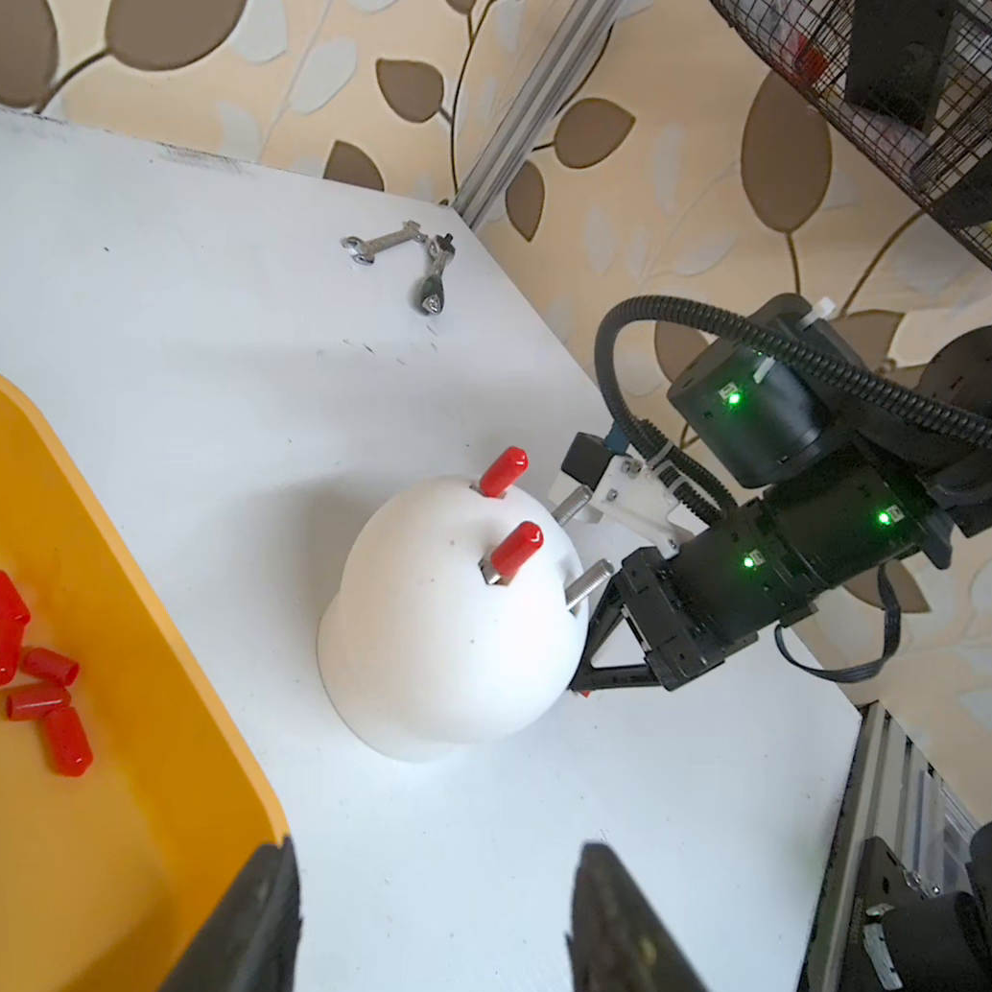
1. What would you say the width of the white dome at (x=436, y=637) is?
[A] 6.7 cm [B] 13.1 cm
[B]
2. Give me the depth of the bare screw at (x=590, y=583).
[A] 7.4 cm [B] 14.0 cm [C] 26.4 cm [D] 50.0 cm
[C]
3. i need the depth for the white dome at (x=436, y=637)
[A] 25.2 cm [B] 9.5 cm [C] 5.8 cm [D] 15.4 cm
[A]
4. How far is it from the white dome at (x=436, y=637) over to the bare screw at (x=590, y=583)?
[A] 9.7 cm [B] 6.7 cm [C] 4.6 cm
[B]
